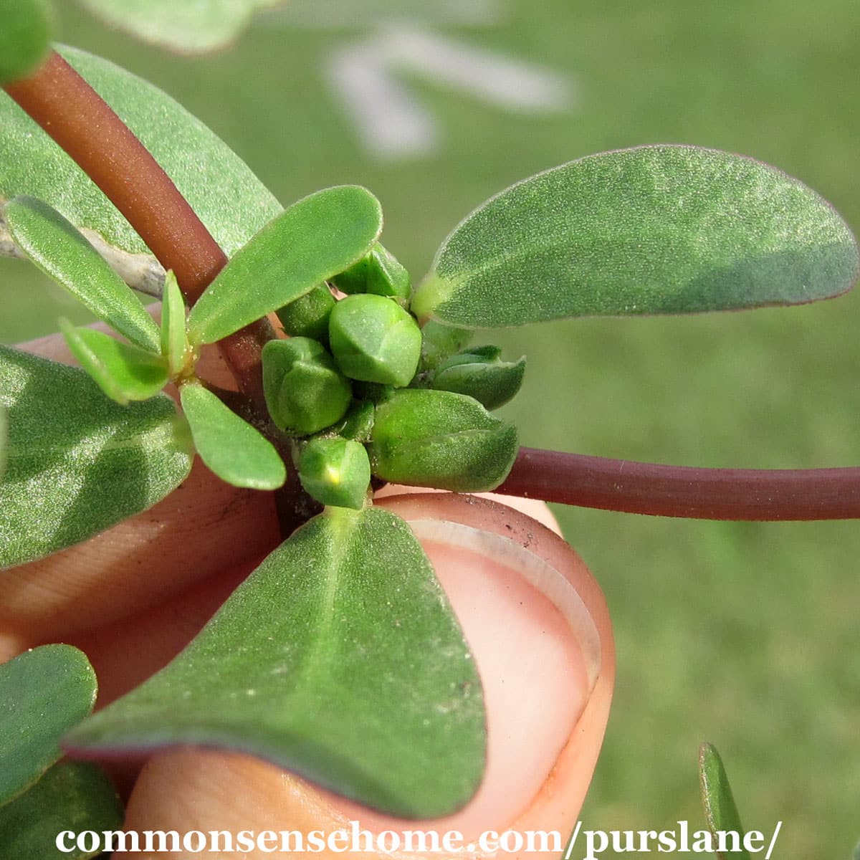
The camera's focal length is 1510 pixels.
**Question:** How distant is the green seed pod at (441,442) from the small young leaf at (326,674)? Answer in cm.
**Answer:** 1.4 centimetres

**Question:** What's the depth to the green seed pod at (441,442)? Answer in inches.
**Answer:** 2.7 inches

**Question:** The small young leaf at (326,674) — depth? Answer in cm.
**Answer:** 6.0 centimetres

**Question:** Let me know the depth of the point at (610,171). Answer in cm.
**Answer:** 7.0 centimetres

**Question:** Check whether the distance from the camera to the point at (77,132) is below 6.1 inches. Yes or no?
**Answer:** Yes

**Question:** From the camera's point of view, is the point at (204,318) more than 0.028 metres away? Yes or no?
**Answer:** Yes

